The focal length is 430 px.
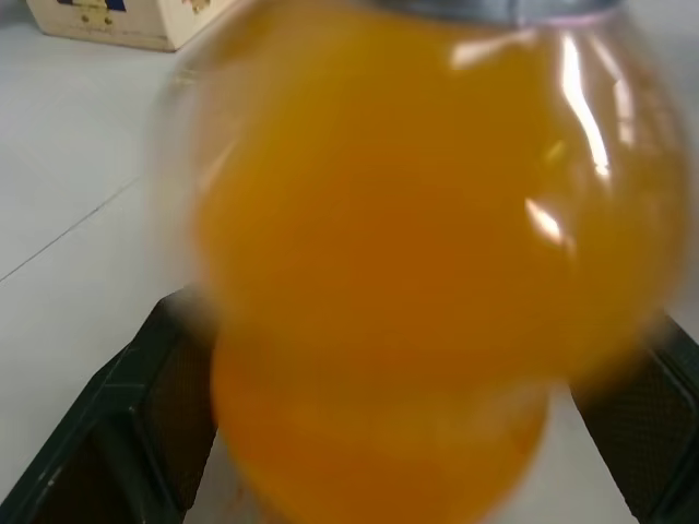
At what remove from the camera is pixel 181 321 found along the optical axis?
2.74 inches

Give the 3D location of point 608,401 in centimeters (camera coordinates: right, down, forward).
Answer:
(4.5, 2.4, 7.5)

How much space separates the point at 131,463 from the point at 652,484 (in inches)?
3.06

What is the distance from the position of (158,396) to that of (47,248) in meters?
0.158

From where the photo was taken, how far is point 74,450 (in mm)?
54

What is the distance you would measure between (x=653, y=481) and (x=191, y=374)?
0.074 metres

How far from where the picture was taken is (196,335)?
0.071 m

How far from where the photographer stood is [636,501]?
68mm

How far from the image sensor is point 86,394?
0.199 feet

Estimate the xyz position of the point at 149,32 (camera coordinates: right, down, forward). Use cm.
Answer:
(-14.2, -16.4, 30.0)

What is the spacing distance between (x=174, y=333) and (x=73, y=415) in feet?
0.056

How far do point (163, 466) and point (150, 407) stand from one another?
0.010 m

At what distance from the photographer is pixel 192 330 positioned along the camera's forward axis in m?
0.070

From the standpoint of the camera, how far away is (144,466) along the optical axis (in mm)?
61

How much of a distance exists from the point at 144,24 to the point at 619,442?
1.160 feet

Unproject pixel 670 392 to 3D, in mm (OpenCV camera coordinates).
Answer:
(47, 19, 62)

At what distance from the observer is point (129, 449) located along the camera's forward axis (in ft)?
0.195

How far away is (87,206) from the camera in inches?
7.78
